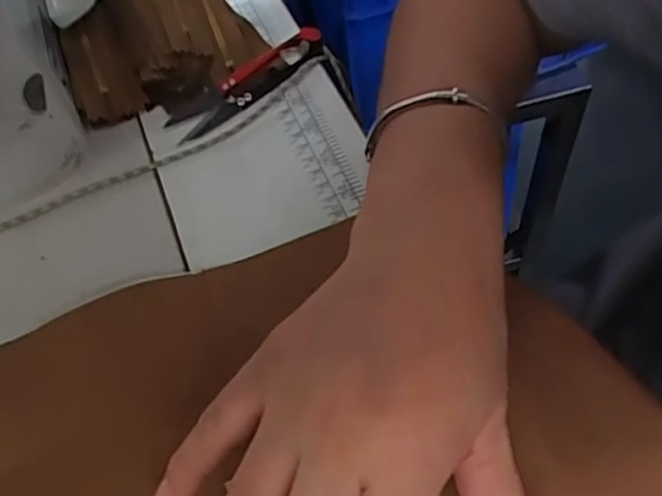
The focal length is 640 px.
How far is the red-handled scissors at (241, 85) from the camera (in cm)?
36.5
